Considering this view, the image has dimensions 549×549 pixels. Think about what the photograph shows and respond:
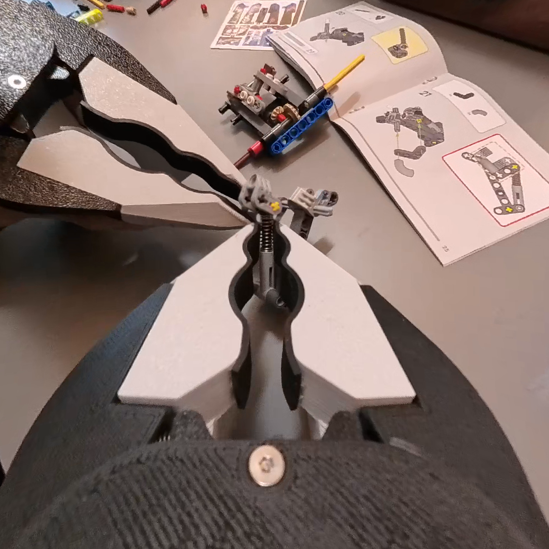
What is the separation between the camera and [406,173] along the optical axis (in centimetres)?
19.8

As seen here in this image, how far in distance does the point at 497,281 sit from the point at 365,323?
0.130 metres

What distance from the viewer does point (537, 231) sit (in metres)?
0.178

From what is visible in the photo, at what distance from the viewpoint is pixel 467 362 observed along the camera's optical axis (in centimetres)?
15.6

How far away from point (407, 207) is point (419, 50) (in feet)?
0.463

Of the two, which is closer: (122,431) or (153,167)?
(122,431)

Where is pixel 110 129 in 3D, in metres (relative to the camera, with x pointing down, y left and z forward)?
(-0.069, 0.077, 0.136)

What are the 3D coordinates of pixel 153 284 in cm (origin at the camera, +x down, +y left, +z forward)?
(0.5, 7.6, 18.9)

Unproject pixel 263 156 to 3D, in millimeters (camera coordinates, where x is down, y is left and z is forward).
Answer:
(-89, 8, 219)

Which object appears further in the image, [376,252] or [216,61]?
[216,61]

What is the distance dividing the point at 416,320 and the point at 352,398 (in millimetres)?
116

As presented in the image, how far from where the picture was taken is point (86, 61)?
0.130 m

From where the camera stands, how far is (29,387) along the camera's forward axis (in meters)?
0.172

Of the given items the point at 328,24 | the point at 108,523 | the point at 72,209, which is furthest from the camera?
the point at 328,24

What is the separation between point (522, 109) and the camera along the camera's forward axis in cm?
21.3

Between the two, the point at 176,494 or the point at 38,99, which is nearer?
the point at 176,494

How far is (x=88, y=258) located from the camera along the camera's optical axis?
0.200m

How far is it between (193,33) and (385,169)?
25.2 centimetres

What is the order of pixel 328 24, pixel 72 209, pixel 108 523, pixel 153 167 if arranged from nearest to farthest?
pixel 108 523 → pixel 72 209 → pixel 153 167 → pixel 328 24

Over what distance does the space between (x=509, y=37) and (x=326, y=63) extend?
0.150 metres

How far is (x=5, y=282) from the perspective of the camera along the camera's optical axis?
0.654 ft

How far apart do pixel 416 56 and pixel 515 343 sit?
0.709 ft

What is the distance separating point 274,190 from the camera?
20.7 centimetres
